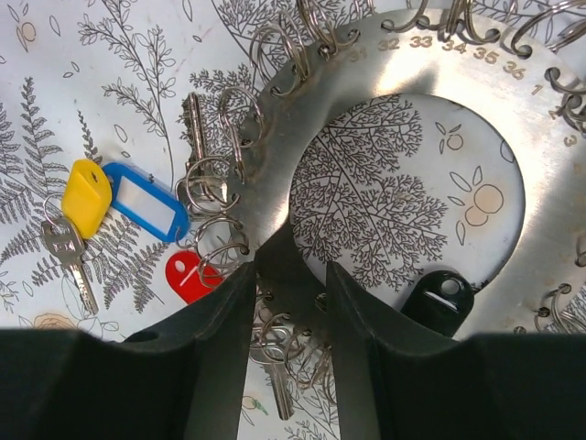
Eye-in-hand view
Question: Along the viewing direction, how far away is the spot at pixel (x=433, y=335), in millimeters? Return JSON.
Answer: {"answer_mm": 76}

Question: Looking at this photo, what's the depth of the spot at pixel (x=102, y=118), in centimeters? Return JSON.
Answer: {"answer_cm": 15.8}

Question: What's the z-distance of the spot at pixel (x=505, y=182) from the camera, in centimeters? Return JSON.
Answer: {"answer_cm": 12.9}

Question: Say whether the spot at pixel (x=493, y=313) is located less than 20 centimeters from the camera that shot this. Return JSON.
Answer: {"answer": true}

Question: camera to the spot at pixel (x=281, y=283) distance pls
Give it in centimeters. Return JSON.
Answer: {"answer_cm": 15.9}

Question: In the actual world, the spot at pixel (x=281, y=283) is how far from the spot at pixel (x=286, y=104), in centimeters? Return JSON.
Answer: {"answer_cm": 7.5}

